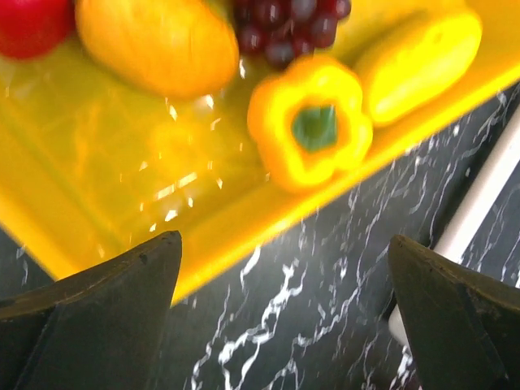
Input: How far do the fingertips need to slide left or right to match up with the yellow rectangular plastic tray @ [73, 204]? Answer in m.
Output: 0.143m left.
Input: left or right of the gripper, the glossy yellow toy bell pepper?
Output: Right.
Input: In the approach direction, what's the distance between the fingertips and the glossy yellow toy bell pepper? Answer in m.
Output: 0.075m.
Input: What's the along-axis gap between the gripper tips and the yellow rectangular plastic tray? Answer in m.
Output: 0.065m.
